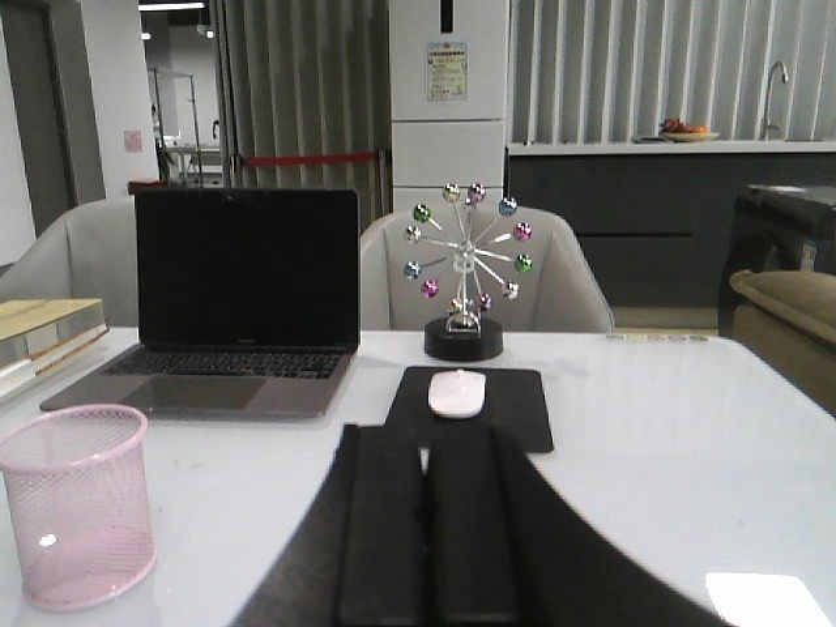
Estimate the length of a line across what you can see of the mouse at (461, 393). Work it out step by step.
Physical size: about 5.6 cm
Opposite edges: (428, 391), (483, 395)
Size in the image = sqrt((483 - 428)^2 + (395 - 391)^2) = 55 px
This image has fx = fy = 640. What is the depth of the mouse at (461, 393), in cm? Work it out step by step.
Distance = focal length * physical size / size in the image = 640 * 5.6 / 55 = 65.2 cm
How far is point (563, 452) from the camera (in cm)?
58.4
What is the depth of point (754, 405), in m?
0.675
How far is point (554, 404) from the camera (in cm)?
68.6
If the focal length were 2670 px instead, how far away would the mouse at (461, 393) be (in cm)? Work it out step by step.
Distance = focal length * physical size / size in the image = 2670 * 5.6 / 55 = 271.9 cm
